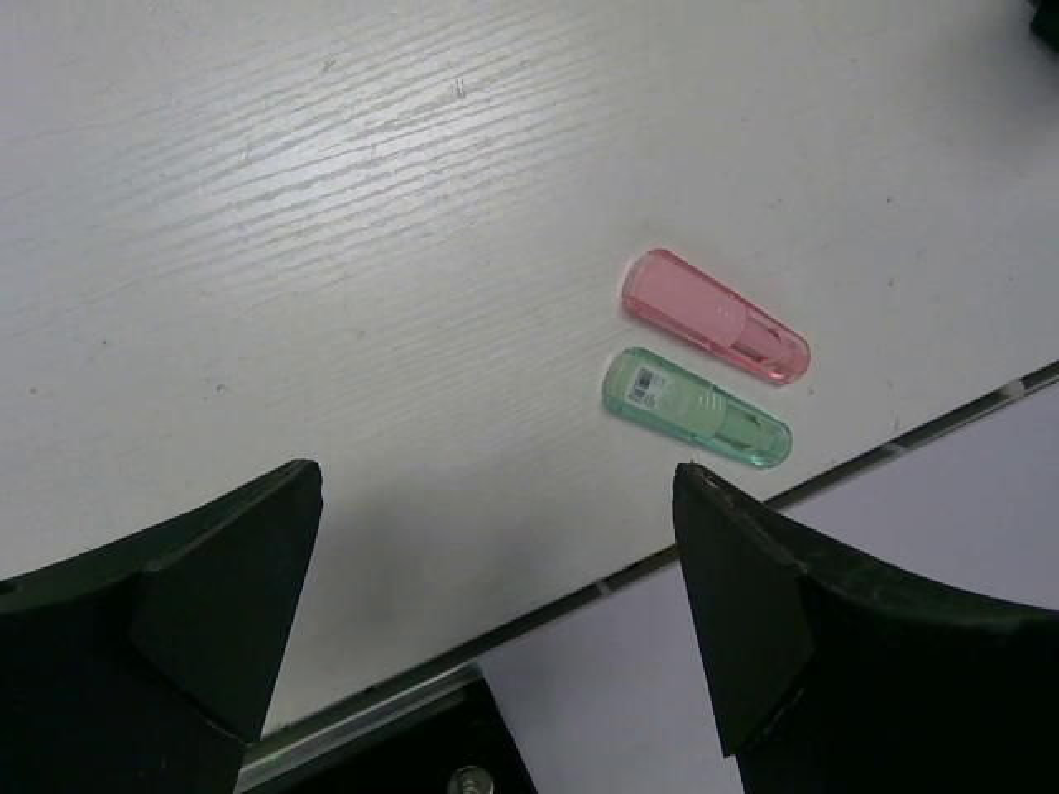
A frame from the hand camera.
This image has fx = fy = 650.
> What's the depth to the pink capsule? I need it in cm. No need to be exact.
It's about 25 cm away.
